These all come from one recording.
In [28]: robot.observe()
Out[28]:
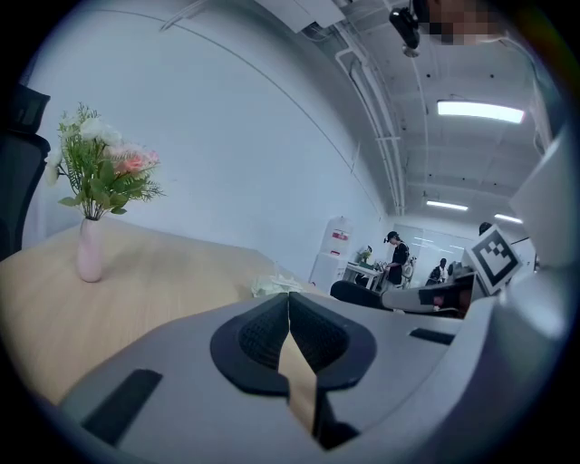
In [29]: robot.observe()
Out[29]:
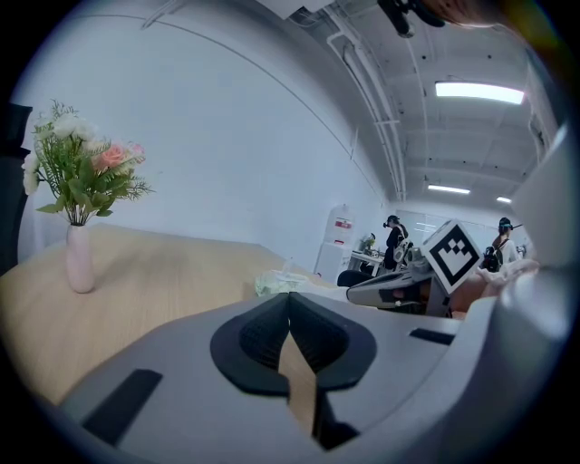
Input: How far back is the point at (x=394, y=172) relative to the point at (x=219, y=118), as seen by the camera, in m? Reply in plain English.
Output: Seen from the camera, the point at (x=394, y=172) lies further off than the point at (x=219, y=118) by about 1.88 m.
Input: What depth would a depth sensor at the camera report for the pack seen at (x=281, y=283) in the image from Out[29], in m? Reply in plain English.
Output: The distance between the lens and the pack seen at (x=281, y=283) in the image from Out[29] is 0.32 m.
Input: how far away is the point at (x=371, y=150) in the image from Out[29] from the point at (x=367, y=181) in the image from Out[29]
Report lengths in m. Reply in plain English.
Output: A straight line from the point at (x=367, y=181) in the image from Out[29] to the point at (x=371, y=150) in the image from Out[29] would be 0.76 m long.
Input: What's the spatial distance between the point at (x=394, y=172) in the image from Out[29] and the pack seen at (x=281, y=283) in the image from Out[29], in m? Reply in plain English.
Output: Measured in 3D, the distance from the point at (x=394, y=172) in the image from Out[29] to the pack seen at (x=281, y=283) in the image from Out[29] is 3.60 m.
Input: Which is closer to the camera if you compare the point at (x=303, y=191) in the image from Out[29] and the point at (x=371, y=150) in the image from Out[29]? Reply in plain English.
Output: Between the point at (x=303, y=191) in the image from Out[29] and the point at (x=371, y=150) in the image from Out[29], the one more in the foreground is the point at (x=303, y=191) in the image from Out[29].
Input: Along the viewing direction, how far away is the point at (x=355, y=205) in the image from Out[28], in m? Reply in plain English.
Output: The point at (x=355, y=205) in the image from Out[28] has a depth from the camera of 2.11 m.
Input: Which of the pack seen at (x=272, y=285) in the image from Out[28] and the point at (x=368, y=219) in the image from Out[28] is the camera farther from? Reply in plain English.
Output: Between the pack seen at (x=272, y=285) in the image from Out[28] and the point at (x=368, y=219) in the image from Out[28], the greater distance from the camera belongs to the point at (x=368, y=219) in the image from Out[28].
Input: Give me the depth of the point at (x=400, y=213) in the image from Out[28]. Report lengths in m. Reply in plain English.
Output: Relative to the camera, the point at (x=400, y=213) in the image from Out[28] sits at a depth of 3.81 m.
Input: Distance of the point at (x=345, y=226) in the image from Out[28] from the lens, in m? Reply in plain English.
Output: From where the picture was taken, the point at (x=345, y=226) in the image from Out[28] is about 1.50 m away.
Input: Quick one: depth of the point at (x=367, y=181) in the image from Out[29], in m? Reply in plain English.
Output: The camera sees the point at (x=367, y=181) in the image from Out[29] at a depth of 2.34 m.
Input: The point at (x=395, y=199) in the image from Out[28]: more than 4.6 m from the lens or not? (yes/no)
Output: No.
